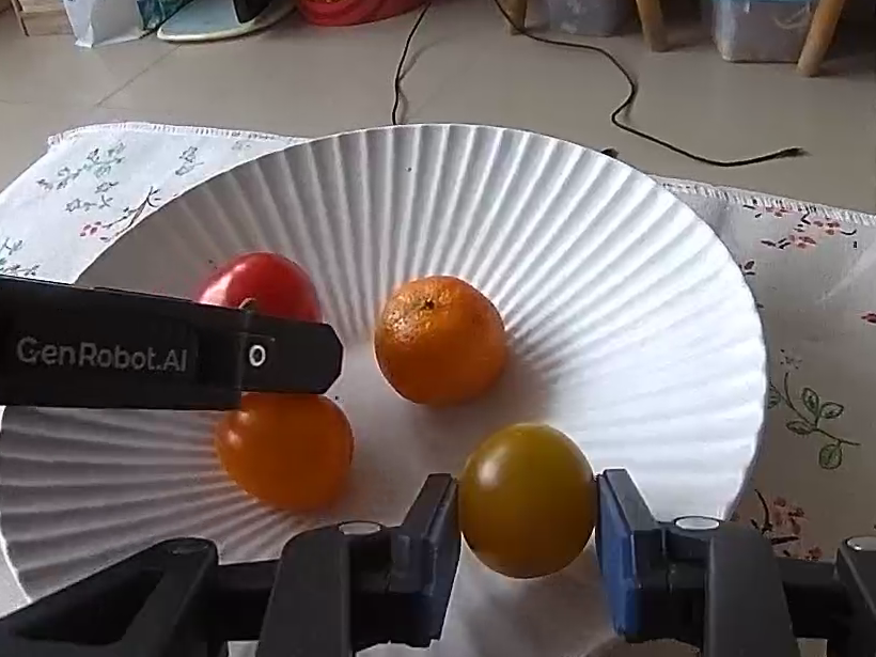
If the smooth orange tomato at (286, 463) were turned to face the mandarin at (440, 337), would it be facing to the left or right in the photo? right
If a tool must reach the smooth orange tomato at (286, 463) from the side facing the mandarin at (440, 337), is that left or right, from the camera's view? right
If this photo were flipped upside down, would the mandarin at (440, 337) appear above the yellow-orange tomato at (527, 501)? no
